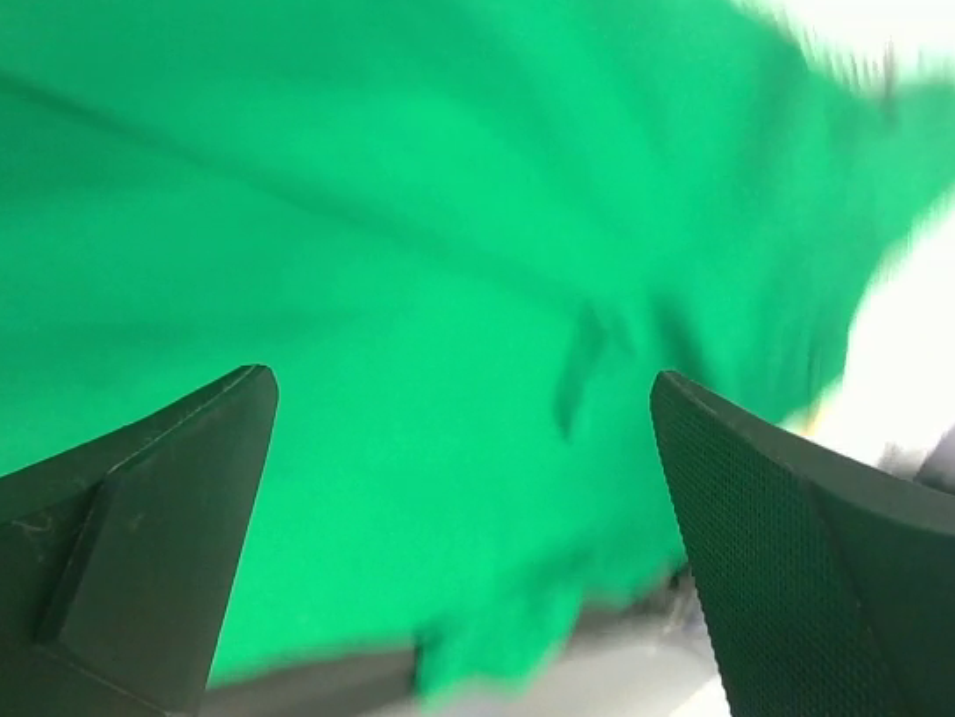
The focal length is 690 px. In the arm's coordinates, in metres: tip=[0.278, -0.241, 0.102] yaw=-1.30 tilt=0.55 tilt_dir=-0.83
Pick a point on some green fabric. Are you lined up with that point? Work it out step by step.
Green fabric: at (409, 141)
Going straight down, the gripper lands at: (326, 213)
Error right in the image ≈ 0.028 m
Error up in the image ≈ 0.018 m
Image right, in the arm's axes = (cos(yaw), sin(yaw)) = (cos(-1.30), sin(-1.30)) = (0.267, -0.964)
Image up, in the arm's axes = (-sin(yaw), cos(yaw)) = (0.964, 0.267)
Move = error right · image right + error up · image up = 0.028 · (0.267, -0.964) + 0.018 · (0.964, 0.267) = (0.025, -0.022) m
New position = tip + move = (0.278, -0.241) + (0.025, -0.022) = (0.303, -0.263) m
Distance to move = √(0.025² + (-0.022)²) = 0.033 m
Lined up (within 0.02 m)? 0.033 ≥ 0.02, so no
